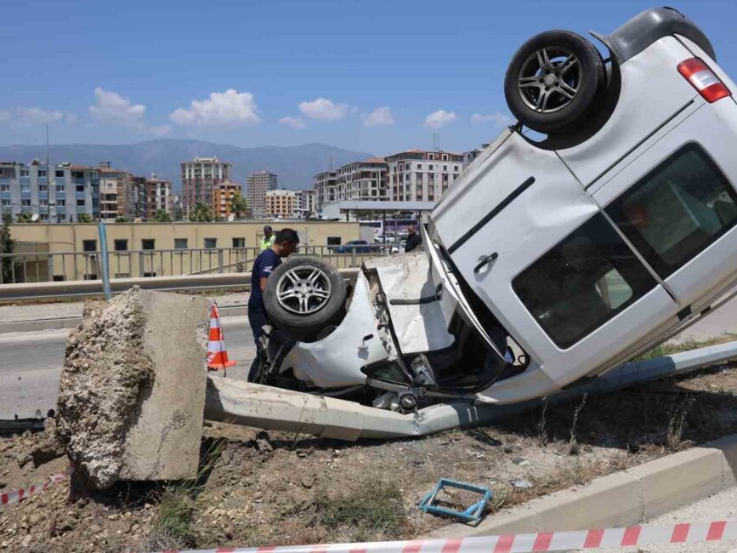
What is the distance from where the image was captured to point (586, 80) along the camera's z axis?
4115mm

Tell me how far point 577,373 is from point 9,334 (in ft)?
36.2

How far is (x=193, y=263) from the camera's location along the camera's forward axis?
22071mm

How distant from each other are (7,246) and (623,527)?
40649 millimetres

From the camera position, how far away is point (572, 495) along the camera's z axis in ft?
12.8

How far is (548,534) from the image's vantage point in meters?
3.19

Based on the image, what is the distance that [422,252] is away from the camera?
552cm

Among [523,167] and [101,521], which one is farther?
[523,167]

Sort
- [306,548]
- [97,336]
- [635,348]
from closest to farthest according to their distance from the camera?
1. [306,548]
2. [97,336]
3. [635,348]

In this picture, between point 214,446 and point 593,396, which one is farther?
point 593,396

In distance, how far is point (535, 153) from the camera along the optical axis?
14.4 feet

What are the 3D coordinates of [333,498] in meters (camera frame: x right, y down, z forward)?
(-0.18, 1.16, 3.73)

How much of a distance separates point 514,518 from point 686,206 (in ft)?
6.68

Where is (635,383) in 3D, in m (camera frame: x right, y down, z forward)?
(2.14, 0.86, 5.65)

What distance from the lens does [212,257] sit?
20.9m

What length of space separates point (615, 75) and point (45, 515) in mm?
3937

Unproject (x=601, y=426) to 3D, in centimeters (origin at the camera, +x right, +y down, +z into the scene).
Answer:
(164, 106, 497)

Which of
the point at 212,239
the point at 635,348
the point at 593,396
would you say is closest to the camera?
the point at 635,348

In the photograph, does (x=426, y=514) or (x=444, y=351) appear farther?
(x=444, y=351)

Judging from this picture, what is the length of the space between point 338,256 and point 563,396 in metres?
15.1

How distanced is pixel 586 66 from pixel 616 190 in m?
0.75

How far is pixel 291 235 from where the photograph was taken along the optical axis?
6834mm

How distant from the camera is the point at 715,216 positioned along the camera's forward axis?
402 centimetres
